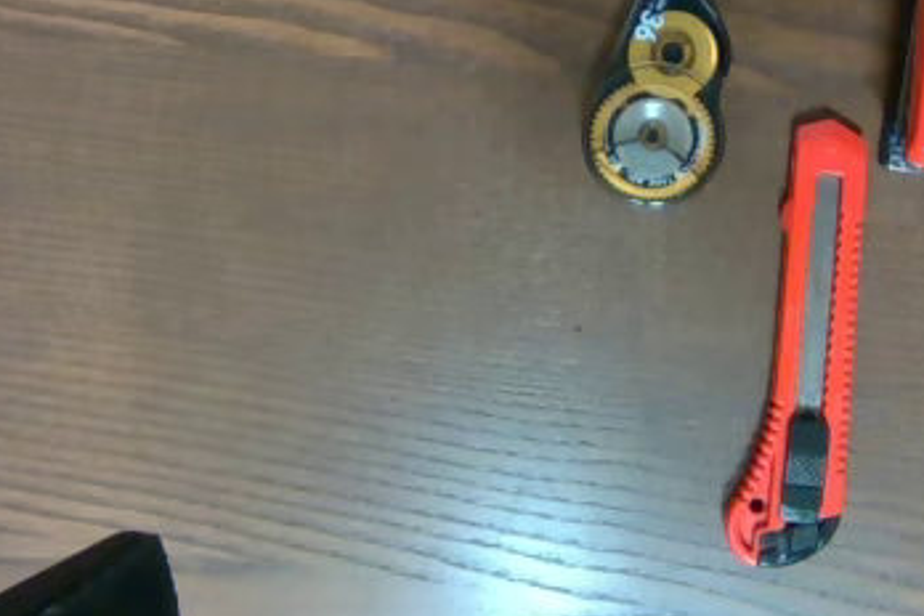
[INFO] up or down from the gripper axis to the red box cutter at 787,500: Down
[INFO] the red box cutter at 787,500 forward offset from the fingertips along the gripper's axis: 15 centimeters
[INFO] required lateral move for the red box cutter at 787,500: Right
